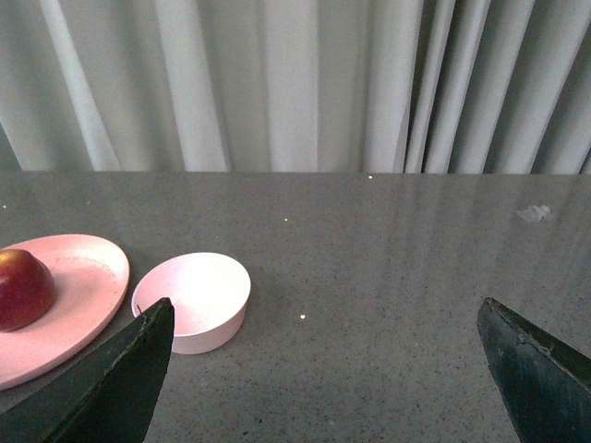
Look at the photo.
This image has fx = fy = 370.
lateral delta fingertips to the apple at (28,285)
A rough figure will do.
Roughly 29cm to the left.
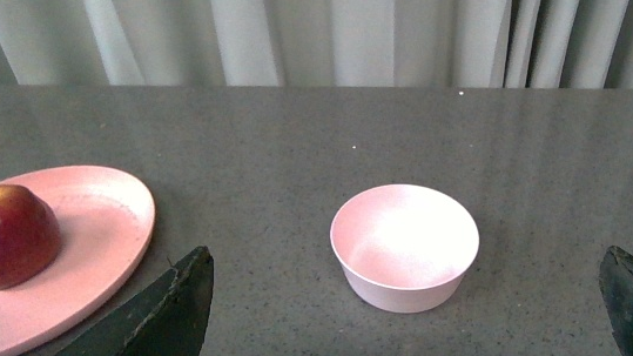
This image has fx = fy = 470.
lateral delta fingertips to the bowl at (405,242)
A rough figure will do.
Roughly 3cm to the right.
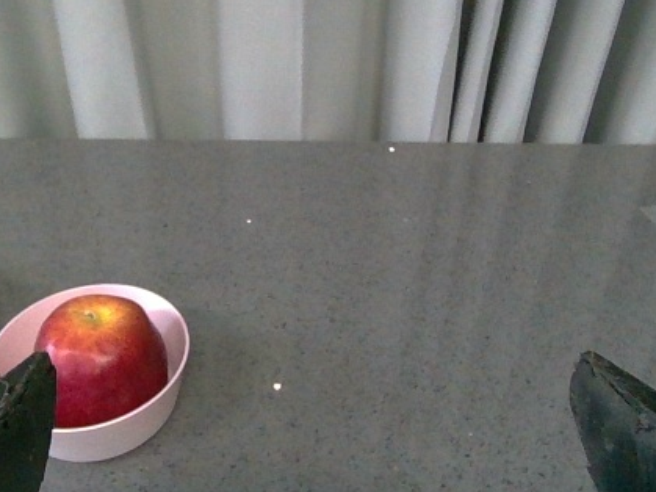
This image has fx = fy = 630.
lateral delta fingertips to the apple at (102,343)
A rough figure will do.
Roughly 10cm to the left.
